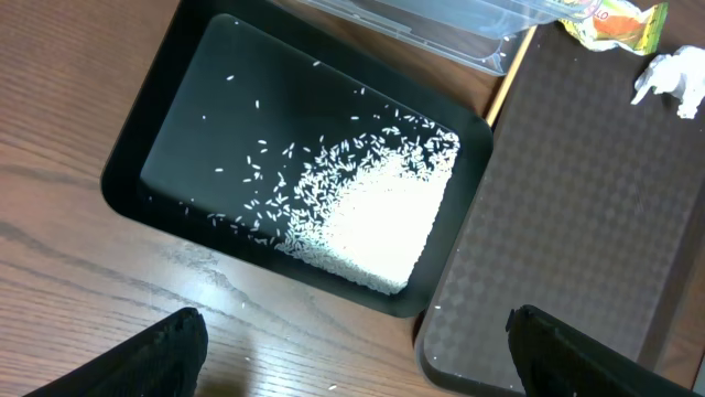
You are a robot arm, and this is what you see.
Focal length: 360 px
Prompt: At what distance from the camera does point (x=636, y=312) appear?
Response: 16.1 inches.

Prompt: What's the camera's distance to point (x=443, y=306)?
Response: 14.0 inches.

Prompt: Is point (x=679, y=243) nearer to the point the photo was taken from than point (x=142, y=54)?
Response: Nope.

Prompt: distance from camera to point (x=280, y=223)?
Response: 12.4 inches.

